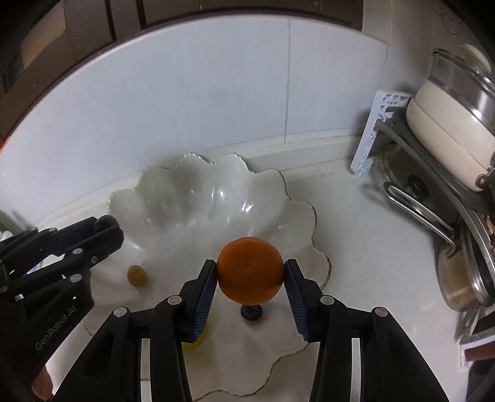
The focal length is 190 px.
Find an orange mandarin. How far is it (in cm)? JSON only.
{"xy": [249, 269], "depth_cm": 10.5}
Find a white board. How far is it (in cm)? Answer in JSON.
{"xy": [371, 133], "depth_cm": 22.2}
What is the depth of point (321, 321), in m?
0.06
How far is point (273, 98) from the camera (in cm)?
22.6
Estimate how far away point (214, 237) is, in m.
0.25
